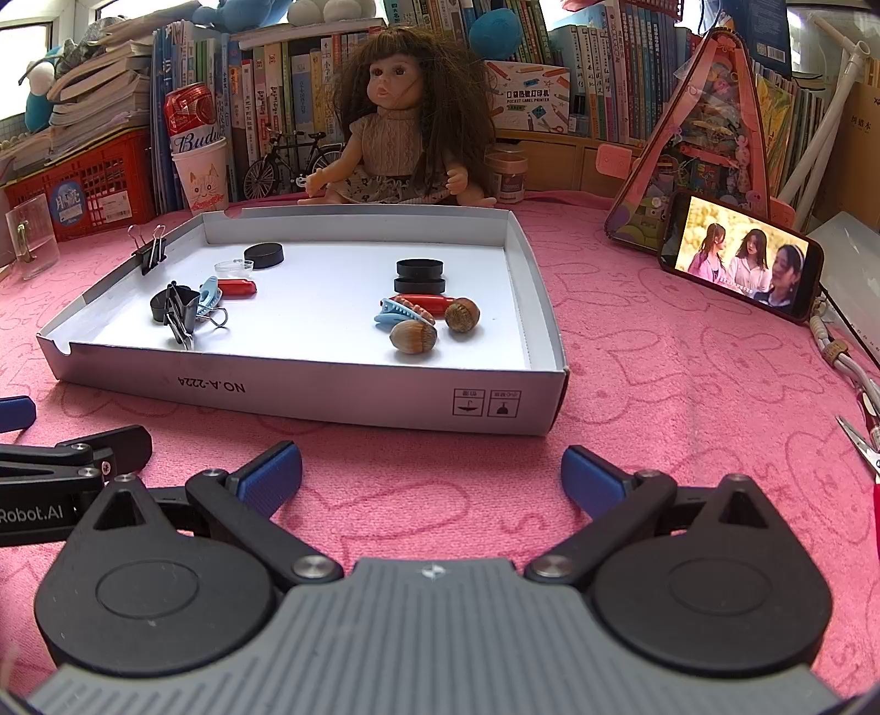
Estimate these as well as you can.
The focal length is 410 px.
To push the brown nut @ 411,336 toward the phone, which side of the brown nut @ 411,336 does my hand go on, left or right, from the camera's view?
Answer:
left
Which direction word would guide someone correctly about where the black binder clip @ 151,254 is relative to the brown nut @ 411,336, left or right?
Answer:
left
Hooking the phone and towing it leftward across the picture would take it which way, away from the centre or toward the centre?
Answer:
toward the centre
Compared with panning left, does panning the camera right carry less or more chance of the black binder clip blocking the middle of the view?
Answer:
less
